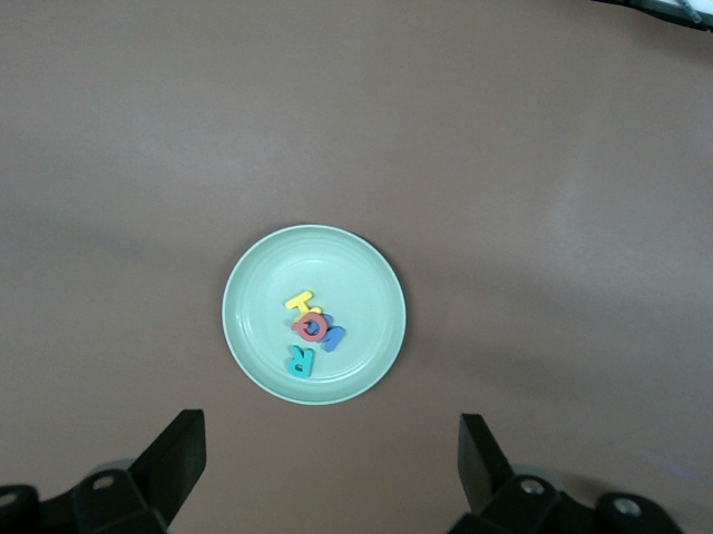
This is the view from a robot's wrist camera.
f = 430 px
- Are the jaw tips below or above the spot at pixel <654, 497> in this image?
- above
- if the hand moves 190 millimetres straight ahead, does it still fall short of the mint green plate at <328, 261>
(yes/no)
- yes
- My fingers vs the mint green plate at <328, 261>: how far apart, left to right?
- 1.0 inches left
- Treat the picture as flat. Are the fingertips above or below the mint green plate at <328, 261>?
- below
